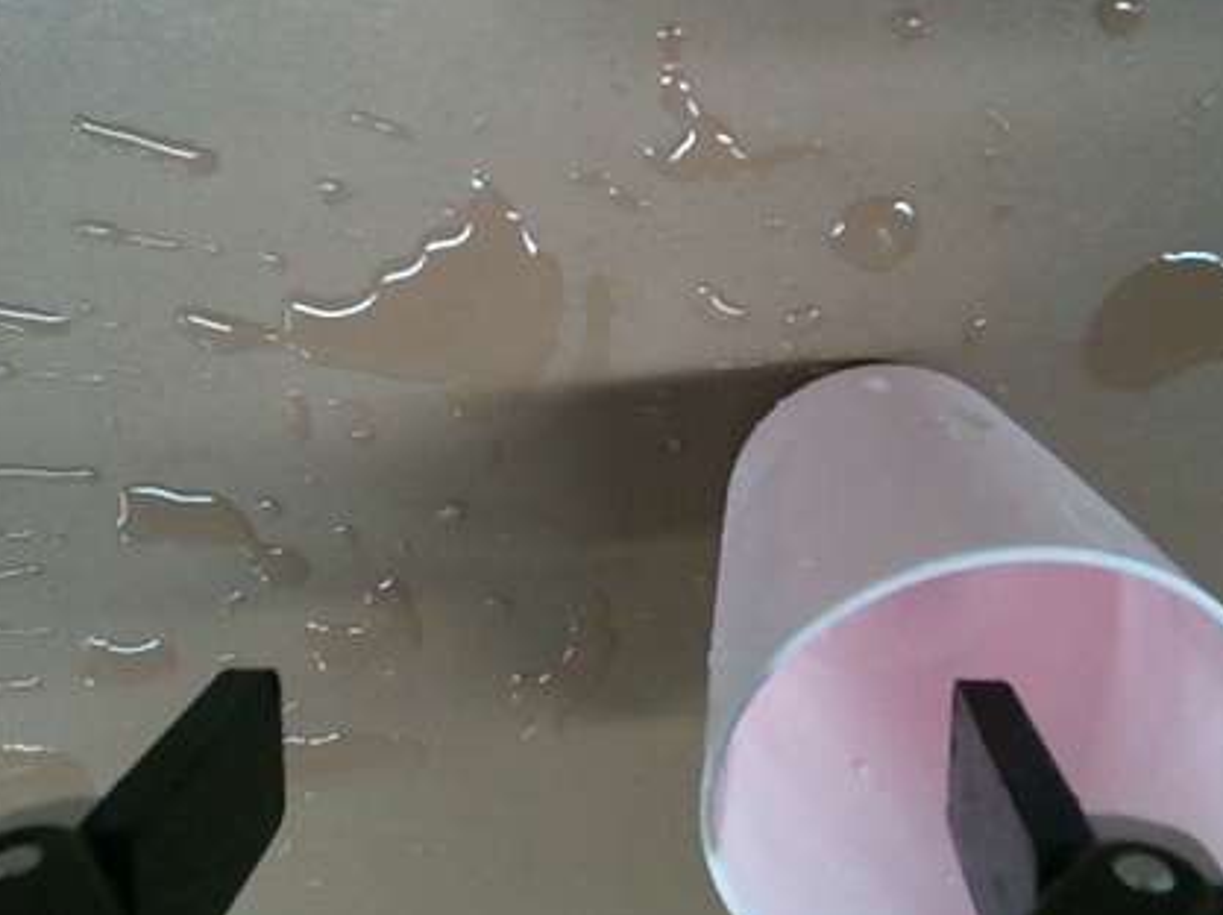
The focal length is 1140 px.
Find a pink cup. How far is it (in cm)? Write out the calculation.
Pixel: (910, 549)
Endpoints: (707, 741), (1189, 581)
Size in pixels = sqrt((1189 - 707)^2 + (741 - 581)^2) = 508 px
Physical size ≈ 6.3 cm
Distance from the camera = focal length * physical size / size in pixels = 1140 * 6.3 / 508 = 14.1 cm
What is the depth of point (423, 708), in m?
0.240
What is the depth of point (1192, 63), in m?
0.198
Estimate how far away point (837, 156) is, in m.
0.201
